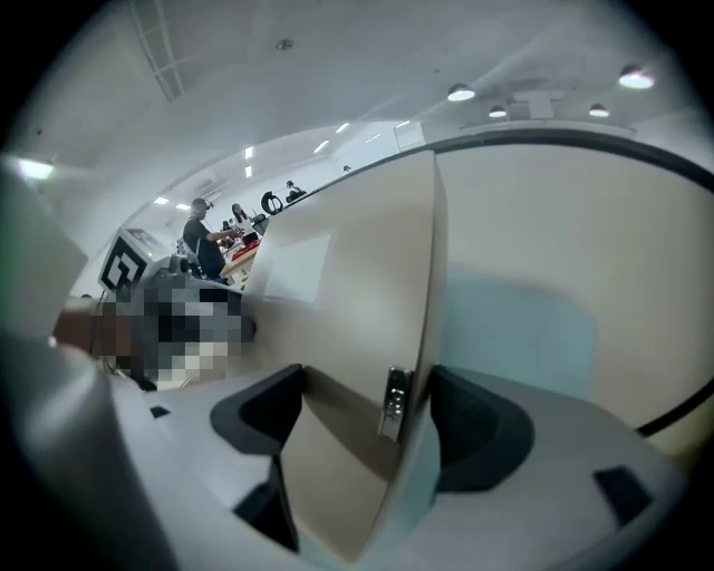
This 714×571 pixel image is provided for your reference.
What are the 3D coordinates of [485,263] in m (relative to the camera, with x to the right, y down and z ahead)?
(0.263, -0.039, 0.318)

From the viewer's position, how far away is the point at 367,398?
0.08 metres

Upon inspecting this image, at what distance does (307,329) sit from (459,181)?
1.154 feet

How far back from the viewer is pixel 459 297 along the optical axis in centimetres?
29.4

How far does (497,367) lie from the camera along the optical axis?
7.09 inches

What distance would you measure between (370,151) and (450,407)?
663.8 cm

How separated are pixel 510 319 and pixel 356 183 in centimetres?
29.9

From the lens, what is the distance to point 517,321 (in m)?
0.21

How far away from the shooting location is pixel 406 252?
9.4 cm

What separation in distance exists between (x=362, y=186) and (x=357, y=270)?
0.07m

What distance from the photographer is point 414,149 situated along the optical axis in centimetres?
31.6

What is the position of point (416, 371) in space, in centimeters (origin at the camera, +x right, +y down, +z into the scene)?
(2.5, 4.3, 7.3)

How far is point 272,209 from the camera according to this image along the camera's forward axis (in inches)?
44.70

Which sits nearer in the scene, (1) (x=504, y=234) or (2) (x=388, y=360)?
(2) (x=388, y=360)

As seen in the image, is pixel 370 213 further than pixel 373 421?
Yes

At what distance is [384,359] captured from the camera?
0.08 metres

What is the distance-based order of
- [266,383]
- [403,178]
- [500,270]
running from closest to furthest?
[266,383] < [403,178] < [500,270]

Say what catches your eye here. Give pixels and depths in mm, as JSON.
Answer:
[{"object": "folder", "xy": [358, 290], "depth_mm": 100}]
